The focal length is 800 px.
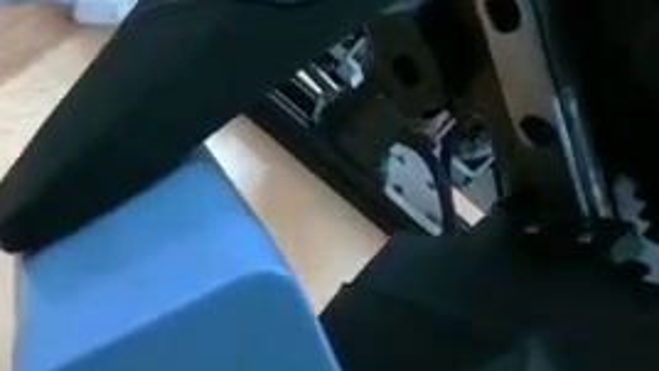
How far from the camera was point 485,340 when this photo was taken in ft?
0.380

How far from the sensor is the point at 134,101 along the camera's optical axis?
85 millimetres

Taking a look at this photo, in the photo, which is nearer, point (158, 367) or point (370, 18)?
point (158, 367)

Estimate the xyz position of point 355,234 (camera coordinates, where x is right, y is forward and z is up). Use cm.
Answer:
(1.4, 50.9, -3.1)

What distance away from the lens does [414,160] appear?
1.919 feet

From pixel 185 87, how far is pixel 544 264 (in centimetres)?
7.1

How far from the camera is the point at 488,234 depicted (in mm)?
145

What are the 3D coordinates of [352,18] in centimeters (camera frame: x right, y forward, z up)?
(0.2, 9.3, 1.8)

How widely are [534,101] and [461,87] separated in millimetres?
21

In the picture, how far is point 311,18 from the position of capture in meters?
0.091

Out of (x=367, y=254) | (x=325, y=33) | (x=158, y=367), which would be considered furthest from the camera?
(x=367, y=254)

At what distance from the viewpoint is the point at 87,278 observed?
75 millimetres

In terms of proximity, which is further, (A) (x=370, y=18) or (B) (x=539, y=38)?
(B) (x=539, y=38)

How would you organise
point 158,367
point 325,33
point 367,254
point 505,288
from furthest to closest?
point 367,254
point 505,288
point 325,33
point 158,367

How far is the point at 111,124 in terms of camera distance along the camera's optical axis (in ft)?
0.276

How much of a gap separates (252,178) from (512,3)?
340 millimetres

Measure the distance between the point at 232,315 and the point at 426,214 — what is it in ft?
1.647

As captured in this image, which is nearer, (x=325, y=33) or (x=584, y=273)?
(x=325, y=33)

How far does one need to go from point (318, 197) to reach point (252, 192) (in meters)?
0.069

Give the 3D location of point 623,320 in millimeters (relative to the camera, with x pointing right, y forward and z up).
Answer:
(39, 118, -19)

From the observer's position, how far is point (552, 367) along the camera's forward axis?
0.119 meters

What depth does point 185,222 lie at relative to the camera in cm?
7.8

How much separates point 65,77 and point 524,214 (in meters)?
0.308
